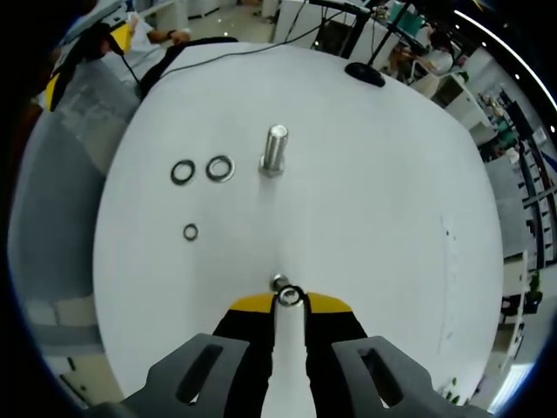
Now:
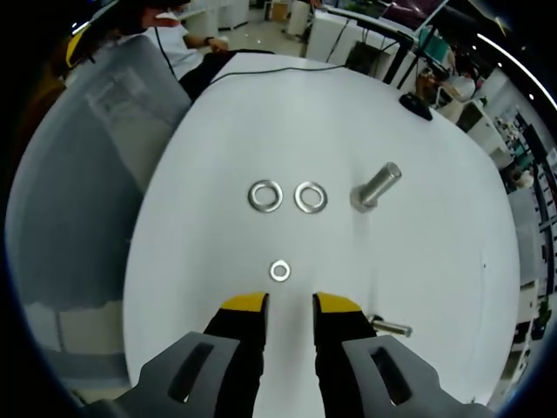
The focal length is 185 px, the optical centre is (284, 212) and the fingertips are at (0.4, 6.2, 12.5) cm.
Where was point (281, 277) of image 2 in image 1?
[192, 238]
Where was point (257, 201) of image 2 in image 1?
[177, 177]
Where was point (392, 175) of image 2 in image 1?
[278, 137]
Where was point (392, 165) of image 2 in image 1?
[279, 127]
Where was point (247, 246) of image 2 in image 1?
[169, 214]
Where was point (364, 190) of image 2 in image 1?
[266, 155]
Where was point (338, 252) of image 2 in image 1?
[242, 215]
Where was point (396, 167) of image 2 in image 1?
[282, 128]
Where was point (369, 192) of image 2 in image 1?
[270, 157]
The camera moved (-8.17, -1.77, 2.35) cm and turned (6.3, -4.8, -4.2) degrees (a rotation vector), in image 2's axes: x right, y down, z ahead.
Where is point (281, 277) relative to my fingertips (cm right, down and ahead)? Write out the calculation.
In image 1: (192, 238)
Lens distortion: too large to triangulate
Depth by eye: about 15.9 cm
Right of the camera: about -0.3 cm
Down from the camera: about 5.8 cm
Offset = (right, down, depth) - fingertips = (-0.3, 5.8, 15.9) - (0.4, 6.2, 12.5) = (-0.7, -0.4, 3.4) cm
Would closing now pinch that exact spot? no
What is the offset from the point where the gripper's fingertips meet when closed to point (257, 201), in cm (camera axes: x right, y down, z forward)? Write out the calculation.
In image 1: (177, 177)
Lens distortion: too large to triangulate
Depth by eye: about 18.3 cm
Right of the camera = (x - centre x) * depth / focal length = (257 - 284) * 18.3 / 185 = -2.7 cm
Down from the camera = (y - centre y) * depth / focal length = (201 - 212) * 18.3 / 185 = -1.1 cm
Offset = (right, down, depth) - fingertips = (-2.7, -1.1, 18.3) - (0.4, 6.2, 12.5) = (-3.1, -7.3, 5.8) cm
Would closing now pinch that exact spot? no
